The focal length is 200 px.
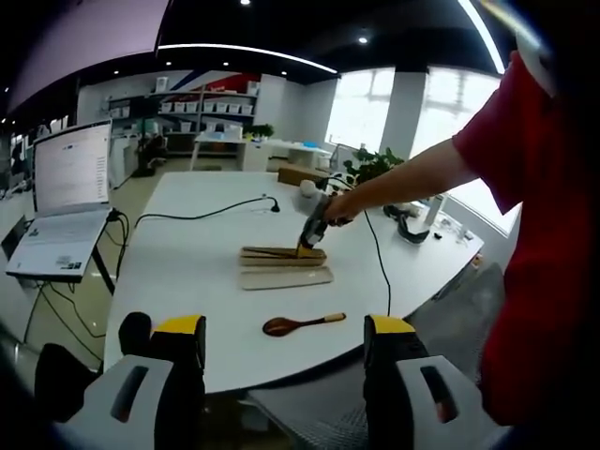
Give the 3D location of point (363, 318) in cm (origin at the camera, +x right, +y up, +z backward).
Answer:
(16.3, -21.0, -40.5)

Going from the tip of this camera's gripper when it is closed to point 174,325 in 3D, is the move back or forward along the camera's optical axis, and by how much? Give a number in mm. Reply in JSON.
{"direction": "back", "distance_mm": 42}

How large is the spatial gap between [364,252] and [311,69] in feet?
18.510

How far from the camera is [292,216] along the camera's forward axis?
2.641 feet

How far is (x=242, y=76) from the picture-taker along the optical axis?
4.362 metres

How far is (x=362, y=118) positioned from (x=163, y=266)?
4.117m

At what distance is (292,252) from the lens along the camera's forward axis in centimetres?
55.0

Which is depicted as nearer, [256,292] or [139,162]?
[256,292]

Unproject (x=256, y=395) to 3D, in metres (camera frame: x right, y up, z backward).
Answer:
(-0.058, -0.265, -0.226)

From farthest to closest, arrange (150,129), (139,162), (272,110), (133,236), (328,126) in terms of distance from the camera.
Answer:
1. (272,110)
2. (328,126)
3. (139,162)
4. (150,129)
5. (133,236)

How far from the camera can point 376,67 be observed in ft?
8.797

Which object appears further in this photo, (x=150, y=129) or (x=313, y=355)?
(x=150, y=129)

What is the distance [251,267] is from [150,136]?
14.628 feet

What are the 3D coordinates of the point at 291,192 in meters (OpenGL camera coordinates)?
(-0.010, 0.186, -1.054)

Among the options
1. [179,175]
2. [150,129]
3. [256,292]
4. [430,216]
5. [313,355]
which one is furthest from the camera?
[150,129]

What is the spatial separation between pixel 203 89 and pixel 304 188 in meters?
5.750

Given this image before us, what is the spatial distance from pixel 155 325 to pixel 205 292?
142 millimetres

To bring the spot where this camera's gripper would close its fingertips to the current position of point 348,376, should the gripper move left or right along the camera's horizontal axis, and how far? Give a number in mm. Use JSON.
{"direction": "right", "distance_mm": 104}

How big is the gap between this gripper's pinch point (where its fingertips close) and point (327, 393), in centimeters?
26.6

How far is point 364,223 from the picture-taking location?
88.6 cm

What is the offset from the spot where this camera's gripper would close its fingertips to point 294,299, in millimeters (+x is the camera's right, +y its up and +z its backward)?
(7, -113, -304)

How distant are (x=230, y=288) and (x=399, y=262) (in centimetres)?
57.7

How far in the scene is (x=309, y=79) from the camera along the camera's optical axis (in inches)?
185.72

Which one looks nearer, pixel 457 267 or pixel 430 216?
pixel 457 267

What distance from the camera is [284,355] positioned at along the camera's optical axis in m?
0.302

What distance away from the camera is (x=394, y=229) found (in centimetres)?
90.7

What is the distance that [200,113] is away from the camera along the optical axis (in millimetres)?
4312
